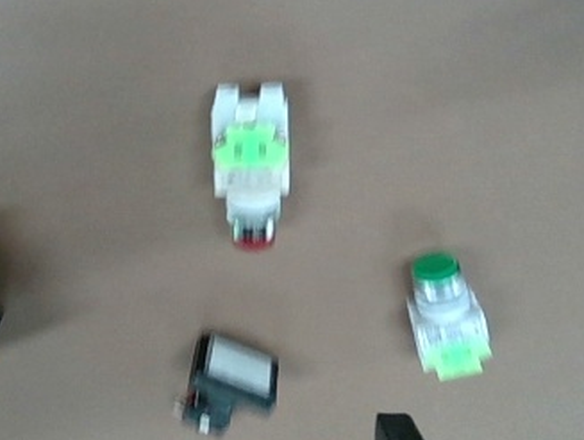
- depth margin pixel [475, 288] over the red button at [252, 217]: 5.5 centimeters
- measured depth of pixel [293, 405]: 44.1 centimeters
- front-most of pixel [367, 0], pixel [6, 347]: Pixel [367, 0]
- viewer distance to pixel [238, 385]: 39.0 centimeters
